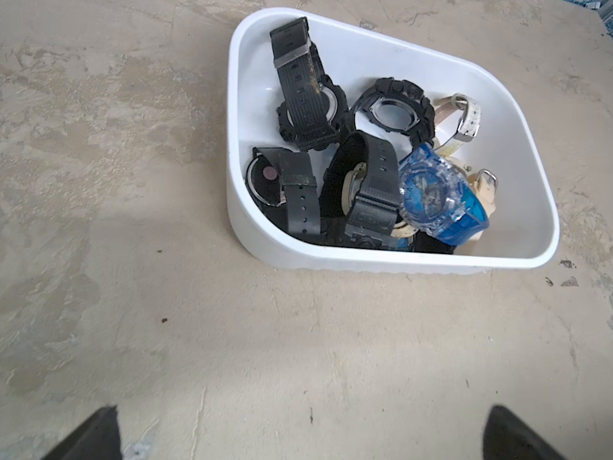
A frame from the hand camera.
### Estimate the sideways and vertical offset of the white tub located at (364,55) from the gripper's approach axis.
0.045 m to the right / 0.061 m up

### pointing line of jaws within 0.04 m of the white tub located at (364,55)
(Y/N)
N

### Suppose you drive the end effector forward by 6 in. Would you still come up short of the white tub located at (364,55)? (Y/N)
Y

